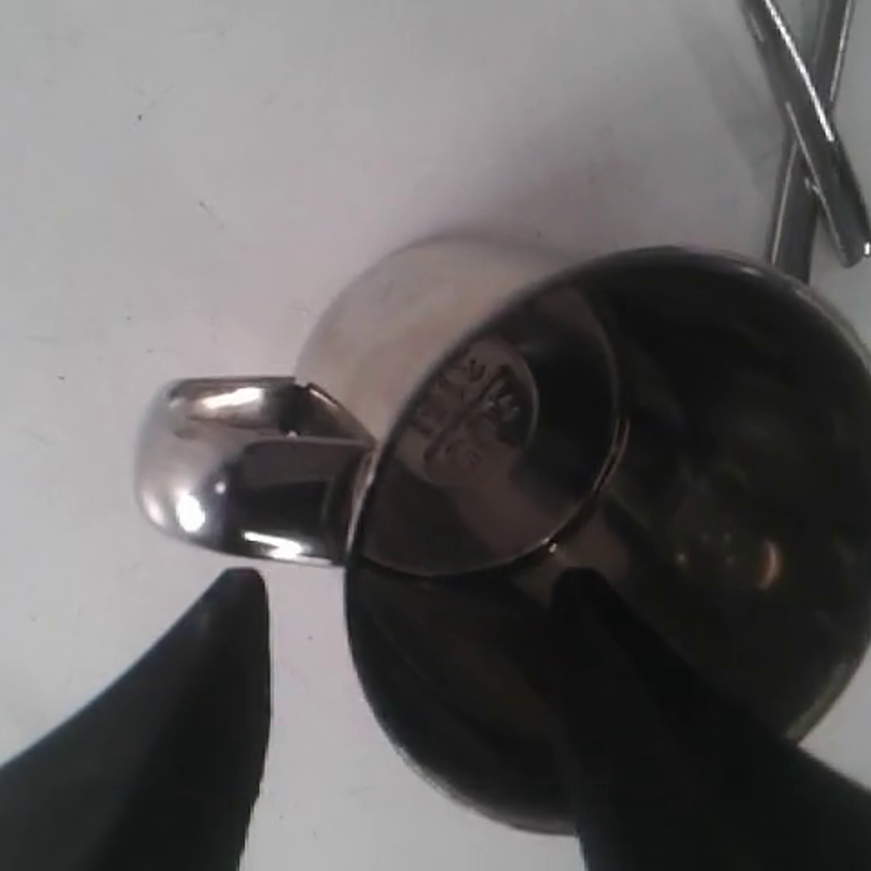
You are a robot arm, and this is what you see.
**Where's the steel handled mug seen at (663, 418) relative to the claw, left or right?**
Right

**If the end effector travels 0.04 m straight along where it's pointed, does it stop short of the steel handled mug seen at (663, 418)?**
Yes

